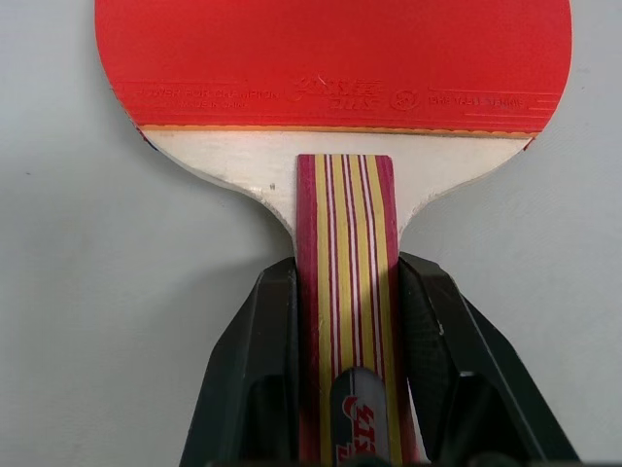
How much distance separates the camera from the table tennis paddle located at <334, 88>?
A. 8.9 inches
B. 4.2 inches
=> B
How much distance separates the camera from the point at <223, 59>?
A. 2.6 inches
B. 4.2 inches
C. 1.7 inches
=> B
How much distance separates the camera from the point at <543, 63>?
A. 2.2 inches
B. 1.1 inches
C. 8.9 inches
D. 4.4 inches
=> D
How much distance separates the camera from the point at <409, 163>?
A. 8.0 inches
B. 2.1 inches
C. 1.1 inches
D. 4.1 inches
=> D
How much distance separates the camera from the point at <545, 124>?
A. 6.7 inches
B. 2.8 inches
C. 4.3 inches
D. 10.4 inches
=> C
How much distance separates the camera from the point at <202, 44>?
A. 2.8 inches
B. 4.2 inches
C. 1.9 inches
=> B
